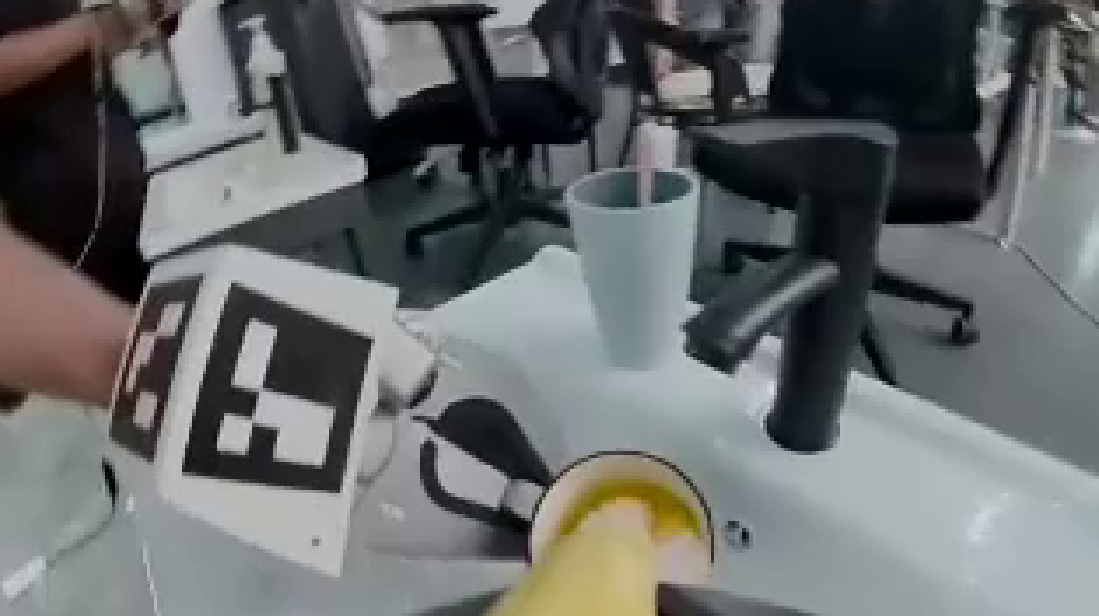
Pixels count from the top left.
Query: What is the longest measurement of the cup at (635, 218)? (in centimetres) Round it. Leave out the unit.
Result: 13
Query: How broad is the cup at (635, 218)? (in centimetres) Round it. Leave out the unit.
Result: 7
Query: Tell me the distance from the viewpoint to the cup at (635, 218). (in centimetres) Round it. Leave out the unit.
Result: 29
